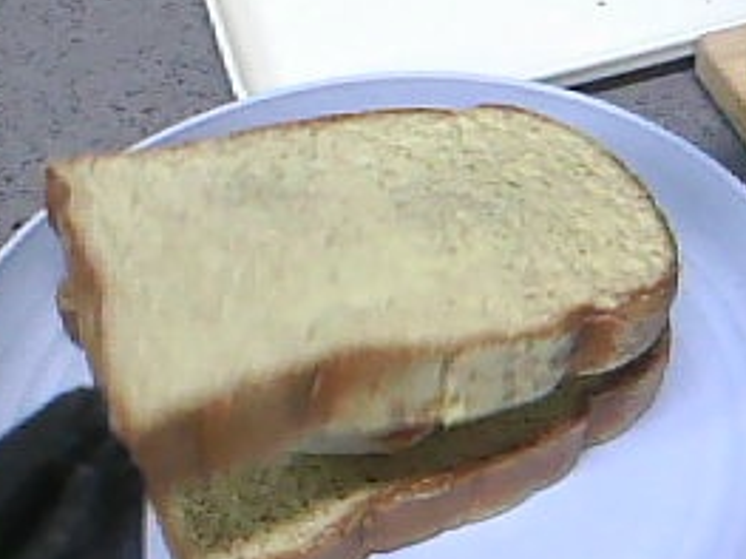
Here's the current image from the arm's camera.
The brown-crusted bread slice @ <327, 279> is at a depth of 322 mm.
